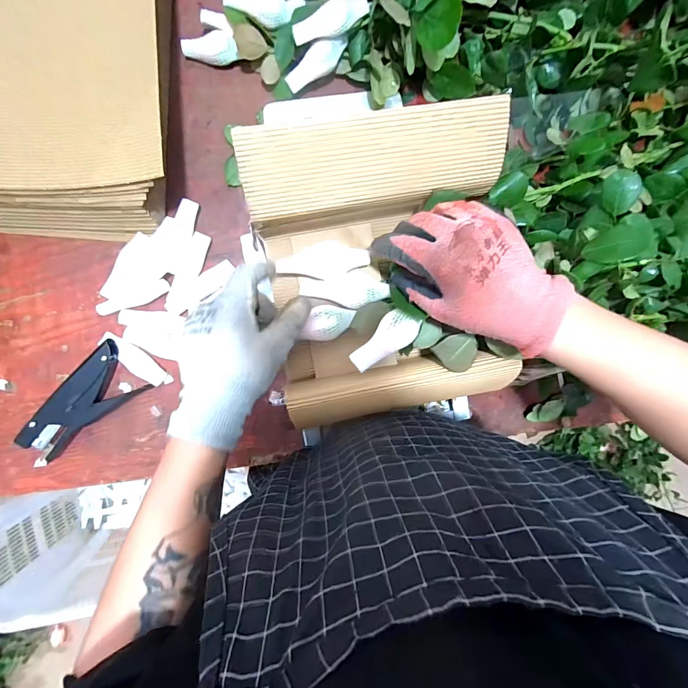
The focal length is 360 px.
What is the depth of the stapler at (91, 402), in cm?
43.3
